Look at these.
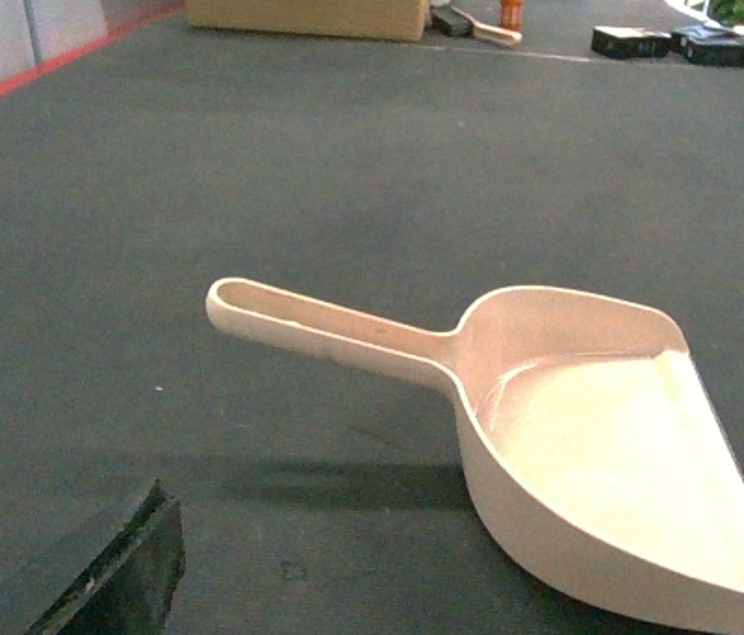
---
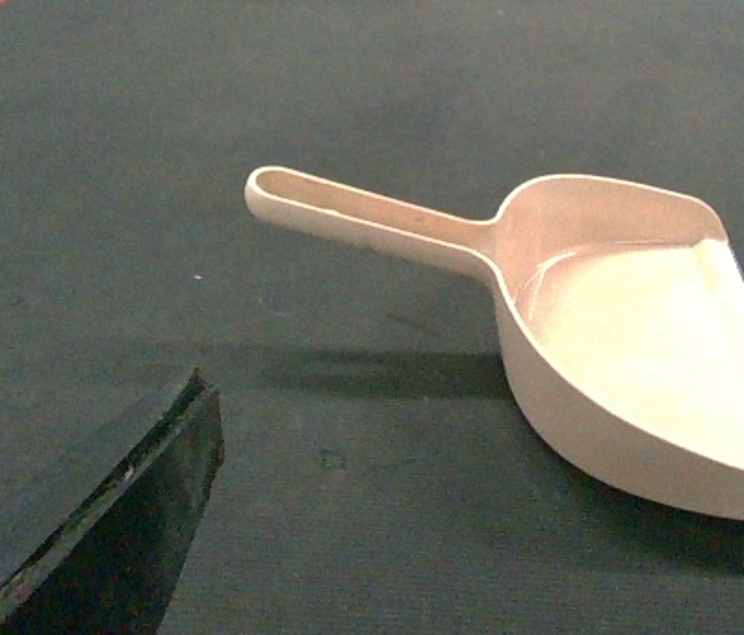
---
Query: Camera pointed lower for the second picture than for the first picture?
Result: yes
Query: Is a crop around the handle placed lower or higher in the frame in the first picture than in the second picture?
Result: lower
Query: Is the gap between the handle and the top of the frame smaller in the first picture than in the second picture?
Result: no
